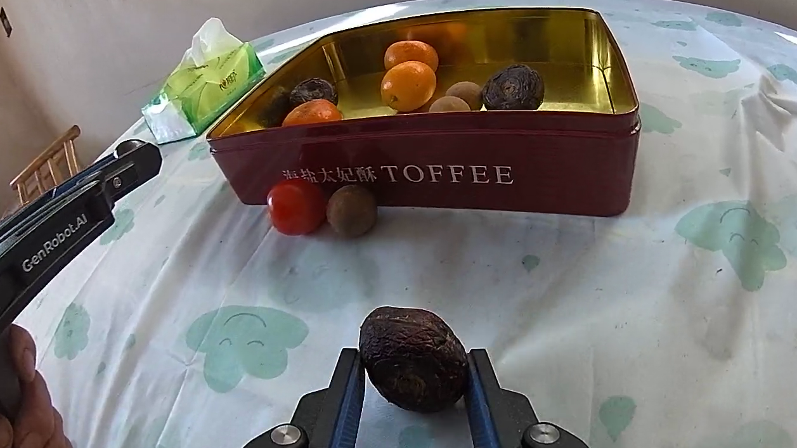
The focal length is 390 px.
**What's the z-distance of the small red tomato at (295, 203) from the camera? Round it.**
18 centimetres

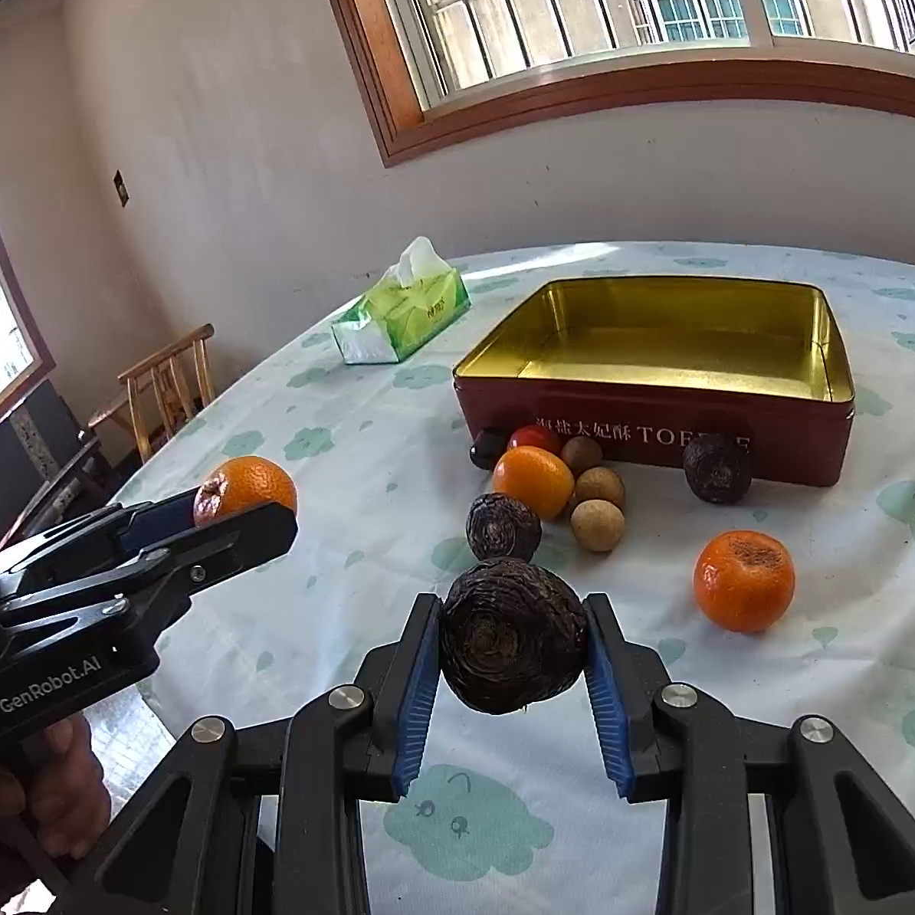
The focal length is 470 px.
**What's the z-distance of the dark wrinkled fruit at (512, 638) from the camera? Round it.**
10 centimetres

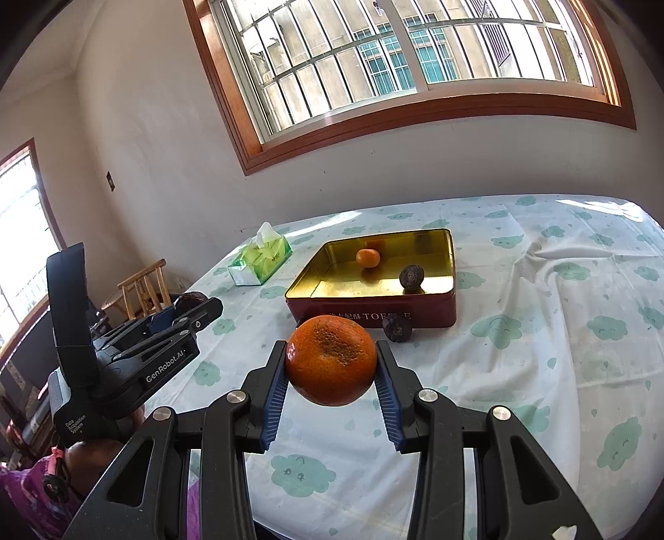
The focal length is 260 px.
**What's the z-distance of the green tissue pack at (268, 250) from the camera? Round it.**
57 centimetres

